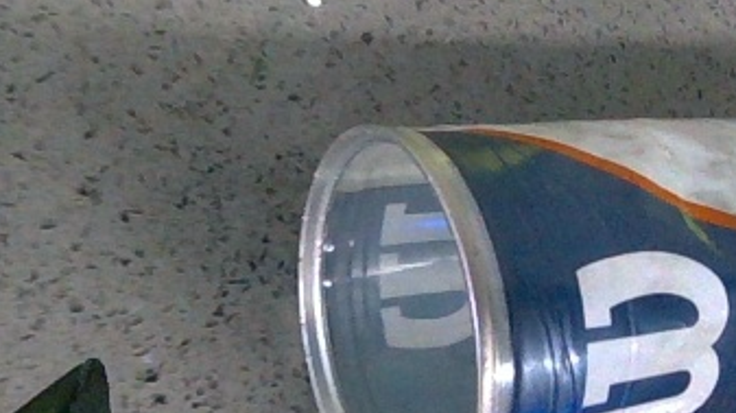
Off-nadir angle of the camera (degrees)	27°
